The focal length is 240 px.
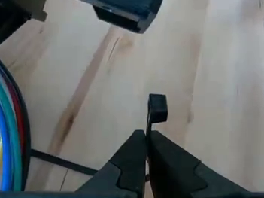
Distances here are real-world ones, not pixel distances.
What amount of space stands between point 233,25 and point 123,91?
179 millimetres

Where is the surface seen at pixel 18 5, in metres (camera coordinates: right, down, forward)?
(-0.048, -0.039, 0.100)

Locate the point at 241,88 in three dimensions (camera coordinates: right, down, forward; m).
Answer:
(0.114, -0.011, 0.257)

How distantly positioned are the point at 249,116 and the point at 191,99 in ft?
0.214

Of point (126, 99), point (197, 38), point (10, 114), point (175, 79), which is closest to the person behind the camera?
point (10, 114)

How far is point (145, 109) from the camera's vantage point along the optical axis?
0.206 m

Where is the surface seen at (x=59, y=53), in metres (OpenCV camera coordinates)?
(-0.059, -0.037, 0.198)

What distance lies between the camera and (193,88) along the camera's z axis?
0.233 metres

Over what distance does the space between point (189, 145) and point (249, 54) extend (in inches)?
5.82

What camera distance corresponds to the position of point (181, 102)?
0.222 metres

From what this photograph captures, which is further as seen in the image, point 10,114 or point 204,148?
point 204,148

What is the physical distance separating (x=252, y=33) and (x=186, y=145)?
7.30 inches

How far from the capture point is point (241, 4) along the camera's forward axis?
12.70 inches

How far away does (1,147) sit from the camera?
0.152 metres

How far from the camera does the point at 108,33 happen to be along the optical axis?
0.737ft

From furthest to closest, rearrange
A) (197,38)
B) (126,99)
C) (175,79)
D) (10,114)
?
(197,38), (175,79), (126,99), (10,114)

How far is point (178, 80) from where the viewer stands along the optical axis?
0.231m

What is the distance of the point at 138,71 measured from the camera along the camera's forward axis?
21.9 cm

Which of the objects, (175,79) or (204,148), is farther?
(175,79)

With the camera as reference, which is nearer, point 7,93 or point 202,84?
point 7,93

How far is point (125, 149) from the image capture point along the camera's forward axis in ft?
0.274

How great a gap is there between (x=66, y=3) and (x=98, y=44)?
51 mm

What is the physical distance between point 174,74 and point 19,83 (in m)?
0.135
